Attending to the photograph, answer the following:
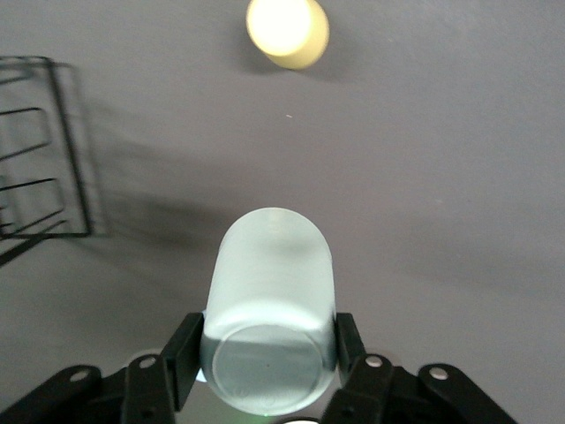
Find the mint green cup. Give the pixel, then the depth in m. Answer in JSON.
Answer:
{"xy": [269, 310], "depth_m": 0.125}

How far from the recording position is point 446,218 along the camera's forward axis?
443 mm

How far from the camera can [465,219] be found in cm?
44.1

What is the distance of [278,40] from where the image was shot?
12.01 inches

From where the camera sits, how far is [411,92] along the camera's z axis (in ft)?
1.281

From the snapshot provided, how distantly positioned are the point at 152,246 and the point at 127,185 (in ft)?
0.302

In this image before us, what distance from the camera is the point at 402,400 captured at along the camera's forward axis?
0.334 ft

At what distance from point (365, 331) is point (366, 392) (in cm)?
45.0

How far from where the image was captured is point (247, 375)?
131 mm

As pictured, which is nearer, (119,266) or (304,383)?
(304,383)

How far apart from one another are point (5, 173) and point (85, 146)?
0.415 feet

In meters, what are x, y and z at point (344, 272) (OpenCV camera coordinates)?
(0.084, 0.083, 0.480)

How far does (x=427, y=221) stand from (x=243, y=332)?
1.245 feet

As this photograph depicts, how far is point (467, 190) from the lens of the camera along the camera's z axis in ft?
1.402

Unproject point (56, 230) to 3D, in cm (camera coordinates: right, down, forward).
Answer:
(-32.8, 2.5, 48.6)

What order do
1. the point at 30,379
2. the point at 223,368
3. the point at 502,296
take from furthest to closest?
the point at 30,379 > the point at 502,296 > the point at 223,368

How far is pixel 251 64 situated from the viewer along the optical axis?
0.391 meters

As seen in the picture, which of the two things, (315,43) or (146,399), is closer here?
(146,399)
